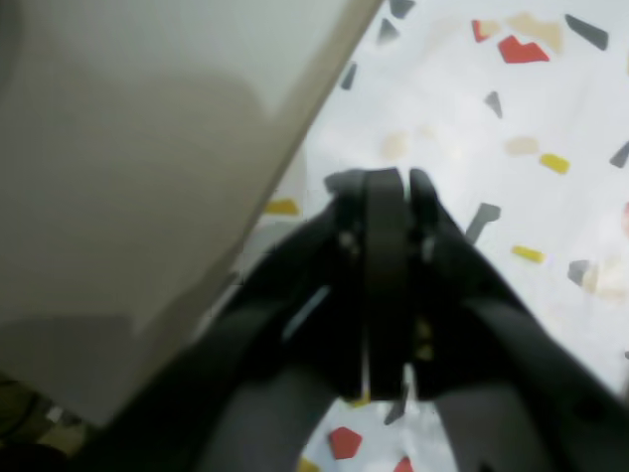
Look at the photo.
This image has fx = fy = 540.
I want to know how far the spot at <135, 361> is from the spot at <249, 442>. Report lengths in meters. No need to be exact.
0.11
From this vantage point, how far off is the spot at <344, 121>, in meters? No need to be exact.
0.16
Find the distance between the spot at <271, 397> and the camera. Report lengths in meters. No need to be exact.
0.08
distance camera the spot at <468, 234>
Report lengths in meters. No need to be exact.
0.16
